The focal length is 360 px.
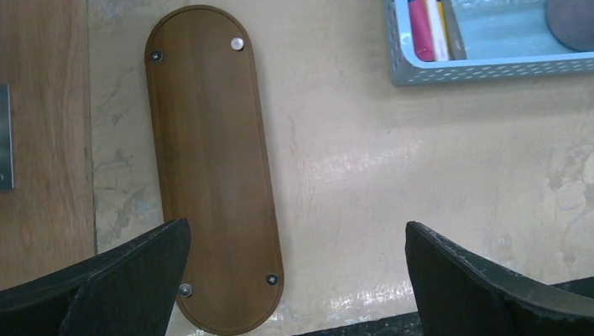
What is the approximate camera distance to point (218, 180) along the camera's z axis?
339 millimetres

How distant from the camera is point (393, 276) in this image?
36.3cm

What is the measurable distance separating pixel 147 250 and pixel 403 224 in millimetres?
300

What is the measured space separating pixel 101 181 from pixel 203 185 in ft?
0.35

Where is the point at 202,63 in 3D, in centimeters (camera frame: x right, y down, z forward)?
(-8.9, -9.9, 34.5)

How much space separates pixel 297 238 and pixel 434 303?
0.847 feet

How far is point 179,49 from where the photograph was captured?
345 millimetres

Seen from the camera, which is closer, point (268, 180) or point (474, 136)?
point (268, 180)

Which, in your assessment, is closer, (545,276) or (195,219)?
(195,219)

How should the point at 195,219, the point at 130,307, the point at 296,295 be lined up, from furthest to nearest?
the point at 296,295 > the point at 195,219 > the point at 130,307

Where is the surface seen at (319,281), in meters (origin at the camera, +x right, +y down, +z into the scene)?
(0.023, 0.114, 0.361)

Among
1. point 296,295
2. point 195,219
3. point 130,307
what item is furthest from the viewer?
point 296,295

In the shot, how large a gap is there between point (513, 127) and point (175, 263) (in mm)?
375

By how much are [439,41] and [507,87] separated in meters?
0.10

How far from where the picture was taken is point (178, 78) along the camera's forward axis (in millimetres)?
343

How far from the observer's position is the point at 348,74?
0.38 metres

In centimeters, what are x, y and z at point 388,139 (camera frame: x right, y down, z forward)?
(9.5, -3.0, 37.1)

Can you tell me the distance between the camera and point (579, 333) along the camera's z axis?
0.05 metres

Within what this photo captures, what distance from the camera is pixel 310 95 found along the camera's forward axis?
0.37 m

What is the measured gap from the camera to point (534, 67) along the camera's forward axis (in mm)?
328

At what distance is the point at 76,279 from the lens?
0.09 metres

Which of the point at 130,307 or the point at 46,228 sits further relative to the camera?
the point at 46,228

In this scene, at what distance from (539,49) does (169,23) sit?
0.39 m
